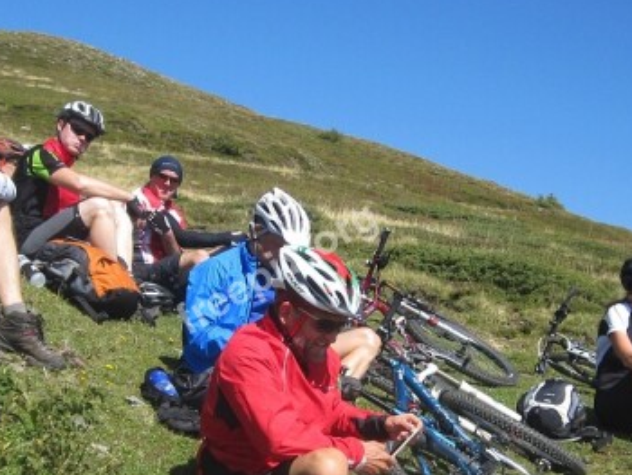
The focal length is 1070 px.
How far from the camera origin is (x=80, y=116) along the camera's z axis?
10529 mm

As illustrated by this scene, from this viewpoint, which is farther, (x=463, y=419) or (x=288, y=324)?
(x=463, y=419)

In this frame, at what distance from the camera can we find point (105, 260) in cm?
1021

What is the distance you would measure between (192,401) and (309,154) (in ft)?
157

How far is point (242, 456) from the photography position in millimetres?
5908

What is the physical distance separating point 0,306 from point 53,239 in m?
2.73

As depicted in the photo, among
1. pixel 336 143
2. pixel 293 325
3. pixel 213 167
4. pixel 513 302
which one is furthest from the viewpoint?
pixel 336 143

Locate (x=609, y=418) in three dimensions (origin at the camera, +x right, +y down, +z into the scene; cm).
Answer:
(292, 180, 1049)

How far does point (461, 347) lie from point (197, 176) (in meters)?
26.1

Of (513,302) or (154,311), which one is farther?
(513,302)

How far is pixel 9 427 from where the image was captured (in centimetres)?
579

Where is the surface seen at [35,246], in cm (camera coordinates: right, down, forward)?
(-269, 9, 1029)

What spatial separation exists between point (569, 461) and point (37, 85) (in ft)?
176

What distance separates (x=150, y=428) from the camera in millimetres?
7111

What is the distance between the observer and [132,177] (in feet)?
101

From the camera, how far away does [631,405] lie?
33.9 ft

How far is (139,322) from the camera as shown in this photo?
33.3ft

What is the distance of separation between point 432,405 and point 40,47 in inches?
2945

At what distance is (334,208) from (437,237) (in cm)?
581

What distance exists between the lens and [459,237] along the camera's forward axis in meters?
27.3

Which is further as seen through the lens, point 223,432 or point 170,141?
point 170,141

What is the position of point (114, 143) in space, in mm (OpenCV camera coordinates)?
(-7999, -3692, 42936)

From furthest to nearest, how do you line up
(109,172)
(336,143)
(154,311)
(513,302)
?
(336,143), (109,172), (513,302), (154,311)
